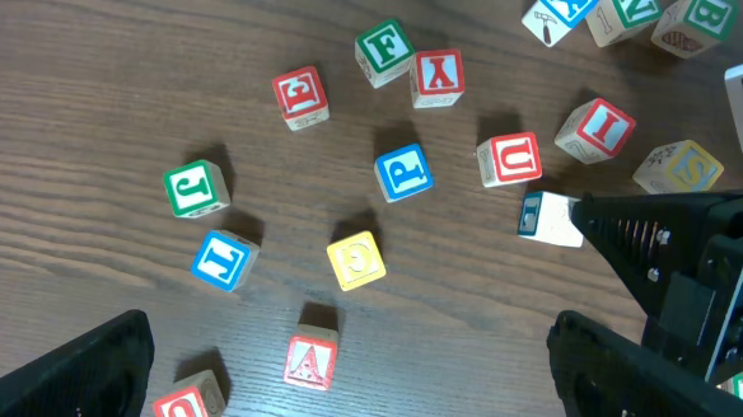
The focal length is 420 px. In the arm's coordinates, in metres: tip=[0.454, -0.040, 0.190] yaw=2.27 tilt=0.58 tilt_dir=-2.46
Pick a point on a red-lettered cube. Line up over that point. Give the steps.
Red-lettered cube: at (297, 85)
Going straight down, the gripper lands at: (340, 273)
Offset right in the picture ≈ -0.030 m
Offset up in the picture ≈ 0.121 m
Picture right, in the arm's axes = (cos(yaw), sin(yaw)) = (cos(2.27), sin(2.27)) = (-0.644, 0.765)
Picture up, in the arm's axes = (-sin(yaw), cos(yaw)) = (-0.765, -0.644)
Move = offset right × picture right + offset up × picture up = -0.030 × (-0.644, 0.765) + 0.121 × (-0.765, -0.644) = (-0.073, -0.101) m
Goal = tip + move = (0.454, -0.040) + (-0.073, -0.101) = (0.381, -0.141) m
Length of the move = √((-0.073)² + (-0.101)²) = 0.125 m
Lined up before the move (within 0.02 m)? 0.125 ≥ 0.02, so no
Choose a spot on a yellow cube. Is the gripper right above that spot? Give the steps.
Yellow cube: at (353, 252)
Going straight down, the gripper lands at: (340, 273)
Offset right in the picture ≈ 0.007 m
Offset up in the picture ≈ 0.013 m
Picture right, in the arm's axes = (cos(yaw), sin(yaw)) = (cos(2.27), sin(2.27)) = (-0.644, 0.765)
Picture up, in the arm's axes = (-sin(yaw), cos(yaw)) = (-0.765, -0.644)
Move = offset right × picture right + offset up × picture up = 0.007 × (-0.644, 0.765) + 0.013 × (-0.765, -0.644) = (-0.014, -0.003) m
Goal = tip + move = (0.454, -0.040) + (-0.014, -0.003) = (0.440, -0.043) m
Length of the move = √((-0.014)² + (-0.003)²) = 0.014 m
Lined up (within 0.02 m)? 0.014 < 0.02, so yes
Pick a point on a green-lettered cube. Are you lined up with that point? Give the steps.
Green-lettered cube: at (195, 181)
Going straight down, the gripper lands at: (340, 273)
Offset right in the picture ≈ -0.094 m
Offset up in the picture ≈ 0.057 m
Picture right, in the arm's axes = (cos(yaw), sin(yaw)) = (cos(2.27), sin(2.27)) = (-0.644, 0.765)
Picture up, in the arm's axes = (-sin(yaw), cos(yaw)) = (-0.765, -0.644)
Move = offset right × picture right + offset up × picture up = -0.094 × (-0.644, 0.765) + 0.057 × (-0.765, -0.644) = (0.017, -0.109) m
Goal = tip + move = (0.454, -0.040) + (0.017, -0.109) = (0.471, -0.149) m
Length of the move = √(0.017² + (-0.109)²) = 0.110 m
Lined up (within 0.02 m)? 0.110 ≥ 0.02, so no
